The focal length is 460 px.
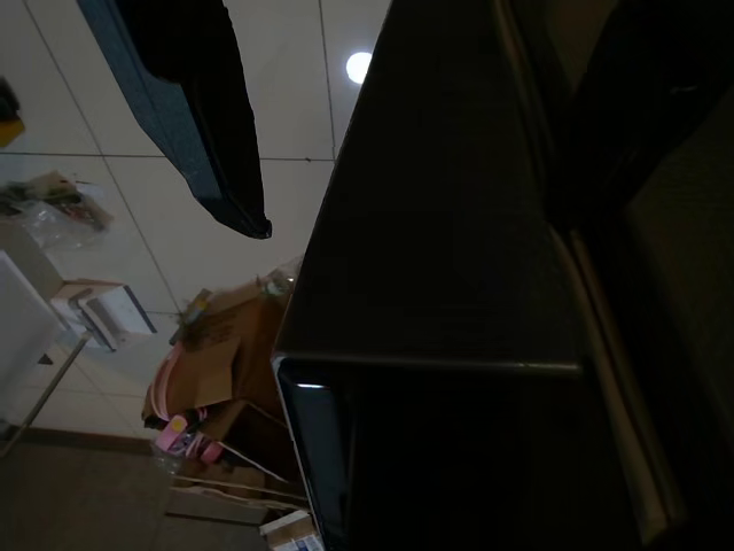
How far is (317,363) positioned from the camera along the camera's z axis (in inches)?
2.79

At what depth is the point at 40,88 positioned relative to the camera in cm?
92.6

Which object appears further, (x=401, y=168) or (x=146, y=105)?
(x=401, y=168)

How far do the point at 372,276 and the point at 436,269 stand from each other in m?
0.011

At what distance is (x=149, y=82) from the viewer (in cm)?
6.3

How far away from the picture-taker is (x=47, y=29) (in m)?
0.852

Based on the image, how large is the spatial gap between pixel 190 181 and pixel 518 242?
0.198ft

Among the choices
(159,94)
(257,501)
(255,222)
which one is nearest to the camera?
(159,94)

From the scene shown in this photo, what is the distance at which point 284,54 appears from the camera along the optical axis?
0.858 m

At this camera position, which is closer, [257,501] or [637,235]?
[637,235]

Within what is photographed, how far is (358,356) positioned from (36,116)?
1.202 m

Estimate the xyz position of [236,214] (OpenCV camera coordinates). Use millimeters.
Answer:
(-25, -13, 89)

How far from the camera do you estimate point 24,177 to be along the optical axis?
3.526 feet

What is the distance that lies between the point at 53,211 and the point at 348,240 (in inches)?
51.59

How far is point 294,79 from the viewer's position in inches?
34.86

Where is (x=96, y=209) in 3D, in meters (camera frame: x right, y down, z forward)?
(-0.669, -0.183, 1.116)

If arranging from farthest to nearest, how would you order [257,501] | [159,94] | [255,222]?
1. [257,501]
2. [255,222]
3. [159,94]

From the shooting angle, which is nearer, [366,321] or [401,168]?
[366,321]

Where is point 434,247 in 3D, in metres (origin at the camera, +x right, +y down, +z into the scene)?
(0.012, -0.007, 0.084)

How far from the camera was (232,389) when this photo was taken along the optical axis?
1.046 meters

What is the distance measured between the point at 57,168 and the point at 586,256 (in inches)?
49.44

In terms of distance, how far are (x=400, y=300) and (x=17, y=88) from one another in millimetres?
1193

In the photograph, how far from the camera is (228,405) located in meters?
1.040
